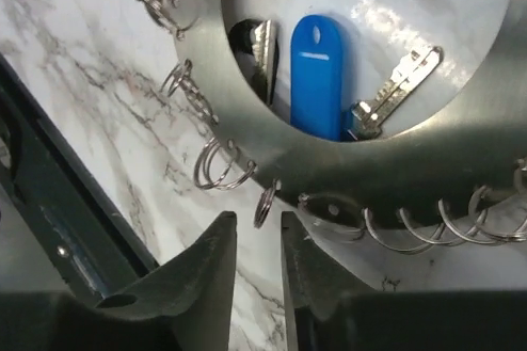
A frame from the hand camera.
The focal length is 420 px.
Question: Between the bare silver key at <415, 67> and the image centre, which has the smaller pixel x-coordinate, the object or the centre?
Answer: the centre

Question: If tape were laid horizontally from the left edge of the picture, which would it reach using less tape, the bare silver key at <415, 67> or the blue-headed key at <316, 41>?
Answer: the blue-headed key

